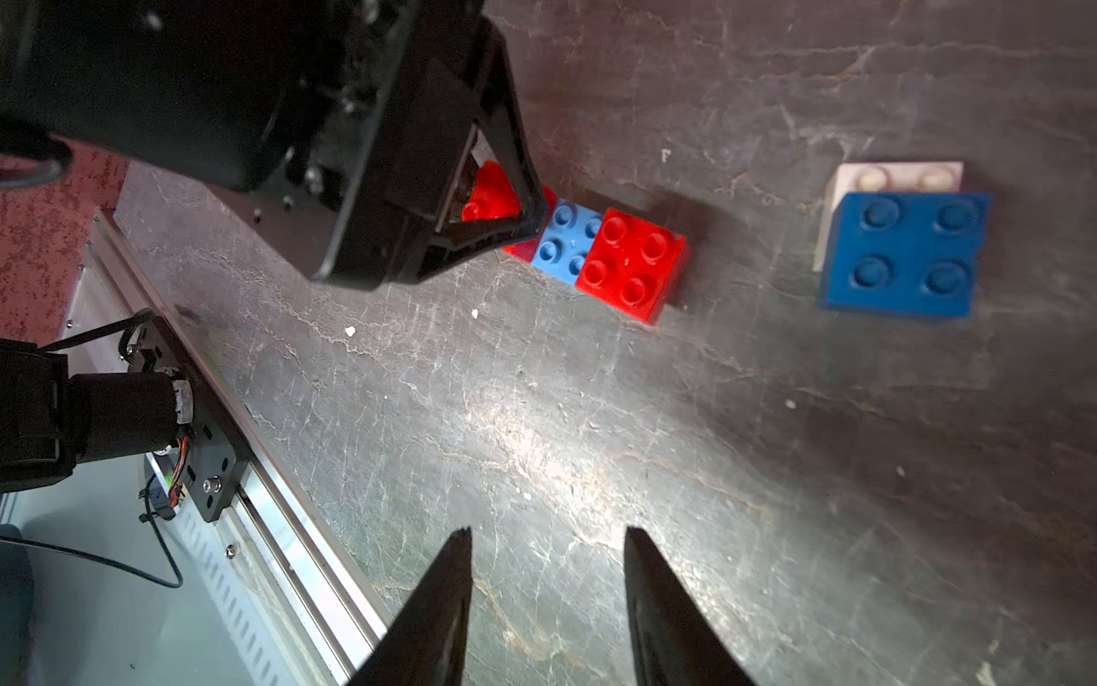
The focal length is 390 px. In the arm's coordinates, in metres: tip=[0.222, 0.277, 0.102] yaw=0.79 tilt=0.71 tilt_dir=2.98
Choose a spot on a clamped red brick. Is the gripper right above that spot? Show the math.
Clamped red brick: pixel (637, 255)
Going straight down, the gripper lands at: (633, 473)
Gap right in the image: about 0.013 m
Gap up in the image: about 0.083 m
Image right, in the arm's axes = (cos(yaw), sin(yaw)) = (cos(0.79), sin(0.79)) = (0.704, 0.710)
Image up, in the arm's axes = (-sin(yaw), cos(yaw)) = (-0.710, 0.704)
Move = gap right * image right + gap up * image up = 0.013 * (0.704, 0.710) + 0.083 * (-0.710, 0.704) = (-0.050, 0.068) m
Target = tip + move = (0.222, 0.277) + (-0.050, 0.068) = (0.172, 0.345) m
Length of the move = sqrt((-0.050)^2 + 0.068^2) = 0.084 m
Lined up (within 0.02 m)? 0.084 >= 0.02, so no
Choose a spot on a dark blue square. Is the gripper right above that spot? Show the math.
Dark blue square: pixel (904, 244)
Going straight down, the gripper lands at: (633, 473)
Gap right in the image: about 0.088 m
Gap up in the image: about 0.077 m
Image right, in the arm's axes = (cos(yaw), sin(yaw)) = (cos(0.79), sin(0.79)) = (0.704, 0.710)
Image up, in the arm's axes = (-sin(yaw), cos(yaw)) = (-0.710, 0.704)
Move = gap right * image right + gap up * image up = 0.088 * (0.704, 0.710) + 0.077 * (-0.710, 0.704) = (0.007, 0.117) m
Target = tip + move = (0.222, 0.277) + (0.007, 0.117) = (0.229, 0.394) m
Length of the move = sqrt(0.007^2 + 0.117^2) = 0.117 m
Lined up (within 0.02 m)? 0.117 >= 0.02, so no
